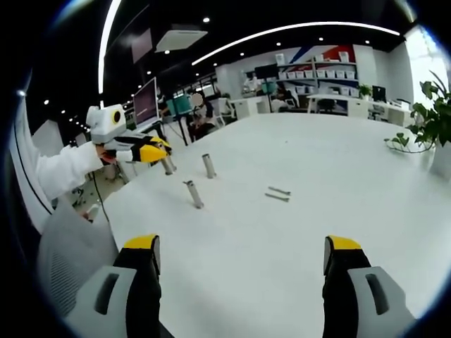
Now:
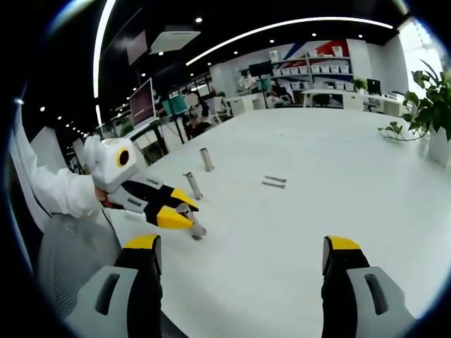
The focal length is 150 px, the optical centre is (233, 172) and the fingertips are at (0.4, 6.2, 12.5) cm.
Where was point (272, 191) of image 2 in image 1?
[275, 203]
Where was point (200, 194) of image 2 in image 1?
[201, 203]
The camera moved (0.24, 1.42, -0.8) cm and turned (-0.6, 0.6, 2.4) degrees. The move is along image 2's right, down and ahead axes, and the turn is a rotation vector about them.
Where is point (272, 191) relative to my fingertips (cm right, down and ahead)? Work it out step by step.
Match in image 1: (275, 203)
Lens distortion: small
Corrected for the turn = (275, 203) rotated by (0.6, -0.6, -2.4) degrees = (274, 200)
Disparity in y = 200 - 191 = 9 px, too small to triangulate
Estimated depth ~ 27.8 cm
Right of the camera ~ 7.3 cm
Down from the camera ~ 3.7 cm
Offset = (right, down, depth) - fingertips = (7.3, 3.7, 27.8) - (0.4, 6.2, 12.5) = (6.9, -2.5, 15.3) cm
Between the fingers? no
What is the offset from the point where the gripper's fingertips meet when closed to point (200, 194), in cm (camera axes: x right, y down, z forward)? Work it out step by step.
Match in image 1: (201, 203)
Lens distortion: small
Corrected for the turn = (201, 203) rotated by (0.6, -0.6, -2.4) degrees = (201, 203)
Disparity in y = 203 - 194 = 9 px, too small to triangulate
Estimated depth ~ 31.2 cm
Right of the camera ~ -7.1 cm
Down from the camera ~ 4.7 cm
Offset = (right, down, depth) - fingertips = (-7.1, 4.7, 31.2) - (0.4, 6.2, 12.5) = (-7.5, -1.5, 18.7) cm
Between the fingers? no
